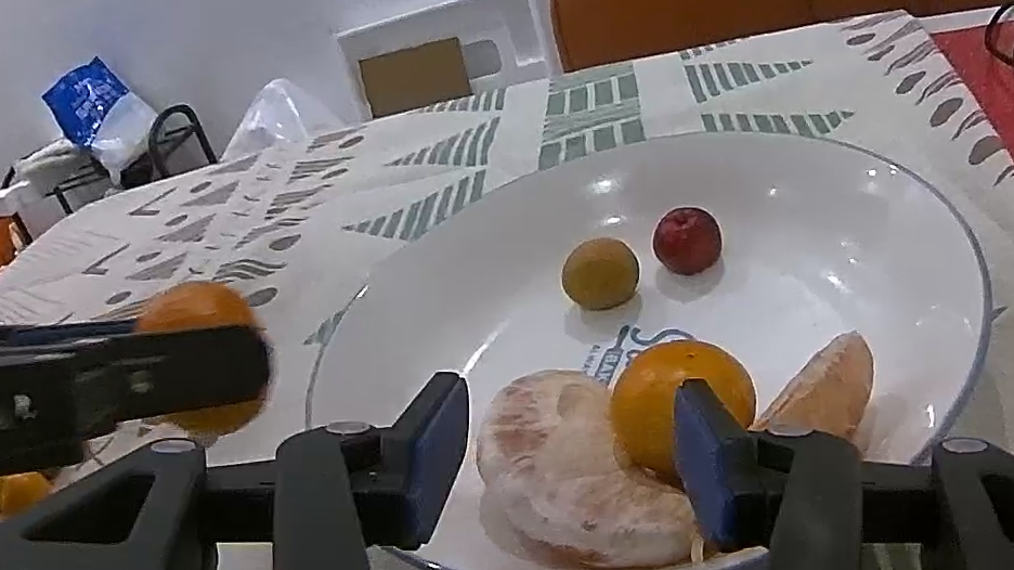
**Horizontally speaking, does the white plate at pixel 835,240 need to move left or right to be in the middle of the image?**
left

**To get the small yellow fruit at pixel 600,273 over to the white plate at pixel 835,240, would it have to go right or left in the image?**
right

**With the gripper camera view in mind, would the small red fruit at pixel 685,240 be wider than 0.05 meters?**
no

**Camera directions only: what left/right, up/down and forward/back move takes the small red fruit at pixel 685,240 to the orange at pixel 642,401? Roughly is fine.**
left 0.02 meters, down 0.04 meters and back 0.08 meters

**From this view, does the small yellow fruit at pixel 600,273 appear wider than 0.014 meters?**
yes

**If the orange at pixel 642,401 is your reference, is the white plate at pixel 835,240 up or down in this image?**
up

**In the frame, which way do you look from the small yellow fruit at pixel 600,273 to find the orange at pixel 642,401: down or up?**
down

